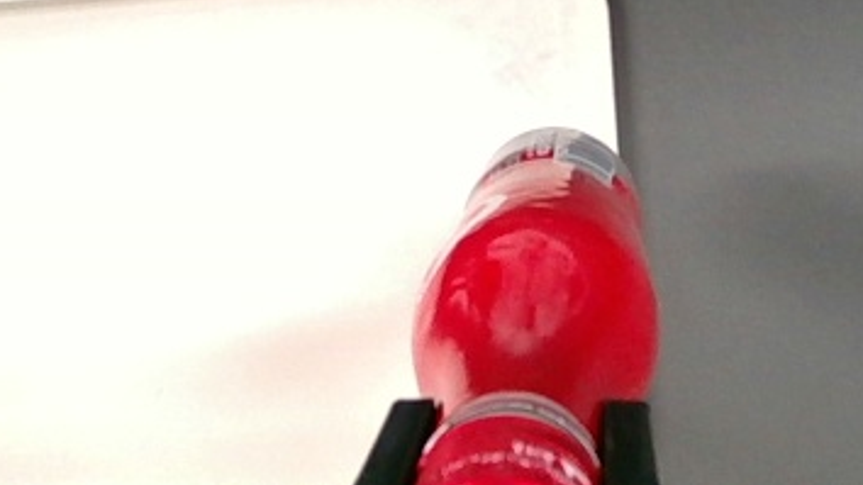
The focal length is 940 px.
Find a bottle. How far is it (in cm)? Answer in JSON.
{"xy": [535, 327], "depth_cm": 15.8}
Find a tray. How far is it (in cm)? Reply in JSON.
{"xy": [176, 198], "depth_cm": 46.2}
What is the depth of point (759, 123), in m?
0.43
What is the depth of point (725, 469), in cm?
43.8
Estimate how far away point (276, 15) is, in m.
0.45
